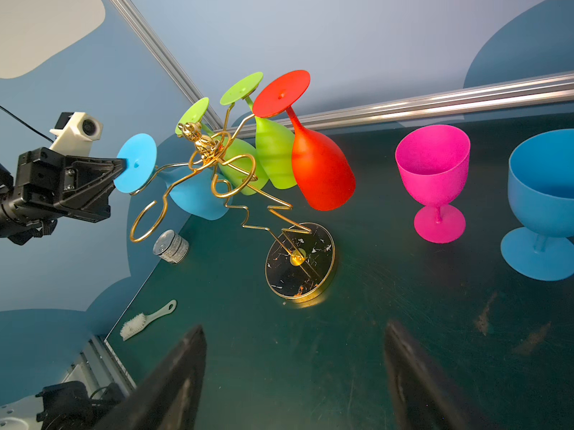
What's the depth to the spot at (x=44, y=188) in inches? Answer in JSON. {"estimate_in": 11.8}
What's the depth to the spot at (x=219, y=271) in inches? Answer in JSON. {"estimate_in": 24.4}
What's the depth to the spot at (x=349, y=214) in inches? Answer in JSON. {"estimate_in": 20.3}
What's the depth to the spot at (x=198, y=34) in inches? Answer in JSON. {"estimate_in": 25.0}
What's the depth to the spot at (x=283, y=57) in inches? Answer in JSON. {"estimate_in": 22.8}
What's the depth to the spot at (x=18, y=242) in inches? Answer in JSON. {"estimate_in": 13.6}
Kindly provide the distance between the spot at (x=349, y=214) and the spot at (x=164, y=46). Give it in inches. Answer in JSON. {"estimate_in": 29.2}
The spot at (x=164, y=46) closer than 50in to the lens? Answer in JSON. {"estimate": true}
